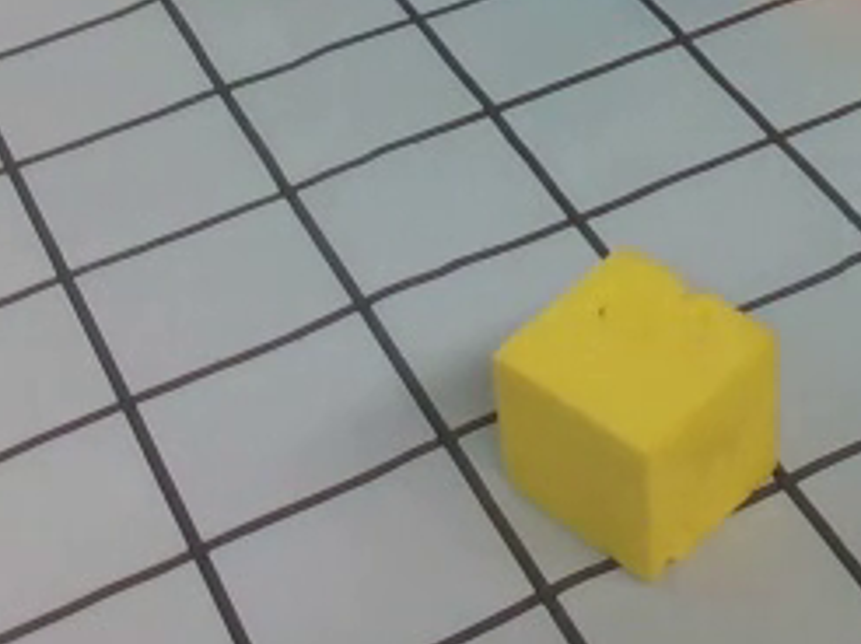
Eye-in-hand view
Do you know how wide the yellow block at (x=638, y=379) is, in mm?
around 50 millimeters

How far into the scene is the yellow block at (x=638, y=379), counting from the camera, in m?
around 0.349 meters

